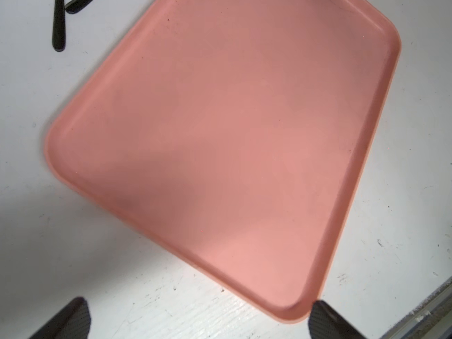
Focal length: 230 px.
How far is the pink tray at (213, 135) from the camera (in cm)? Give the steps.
Real span ≈ 27.8 cm
Opposite edges: (126, 35), (357, 182)
Span in the image = sqrt((357 - 126)^2 + (182 - 35)^2) = 274 px
Depth = focal length * real span / span in the image = 230 * 27.8 / 274 = 23.3 cm
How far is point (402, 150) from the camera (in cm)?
28.6
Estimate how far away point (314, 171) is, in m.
0.249
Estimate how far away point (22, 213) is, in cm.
17.8
